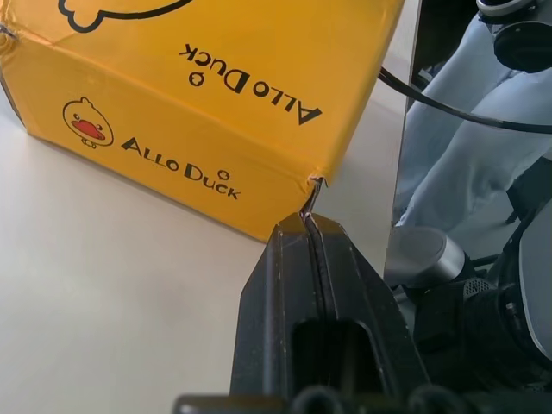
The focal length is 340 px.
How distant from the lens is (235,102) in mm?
116

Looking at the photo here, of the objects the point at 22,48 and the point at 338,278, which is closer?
the point at 338,278

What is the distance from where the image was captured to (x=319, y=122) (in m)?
0.12

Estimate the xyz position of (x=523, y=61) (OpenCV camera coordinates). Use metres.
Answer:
(0.222, -0.132, 0.302)

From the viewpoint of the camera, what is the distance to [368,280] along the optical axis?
0.07 meters

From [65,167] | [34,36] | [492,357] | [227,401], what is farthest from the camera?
[492,357]

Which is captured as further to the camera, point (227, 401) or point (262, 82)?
point (262, 82)

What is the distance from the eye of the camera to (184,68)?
0.12 meters

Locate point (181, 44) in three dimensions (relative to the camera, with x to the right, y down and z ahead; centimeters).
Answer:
(-3.2, -5.6, 11.6)

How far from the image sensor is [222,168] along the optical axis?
0.439ft

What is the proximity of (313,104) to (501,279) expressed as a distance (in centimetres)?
31.2

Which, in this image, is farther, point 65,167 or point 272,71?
point 65,167

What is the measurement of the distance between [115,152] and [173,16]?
0.229 feet

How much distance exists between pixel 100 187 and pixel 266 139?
3.96 inches

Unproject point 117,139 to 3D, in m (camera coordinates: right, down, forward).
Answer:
(-0.069, -0.030, 0.147)

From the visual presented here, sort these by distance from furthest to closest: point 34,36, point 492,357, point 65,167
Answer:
point 492,357
point 65,167
point 34,36

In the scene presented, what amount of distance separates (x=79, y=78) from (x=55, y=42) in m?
0.01

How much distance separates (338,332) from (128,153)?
131mm

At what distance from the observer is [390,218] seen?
260mm

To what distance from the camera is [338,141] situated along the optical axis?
119mm

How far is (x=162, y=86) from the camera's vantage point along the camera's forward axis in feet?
0.38

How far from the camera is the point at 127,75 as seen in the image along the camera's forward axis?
0.12m

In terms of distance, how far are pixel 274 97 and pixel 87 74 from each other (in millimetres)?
67
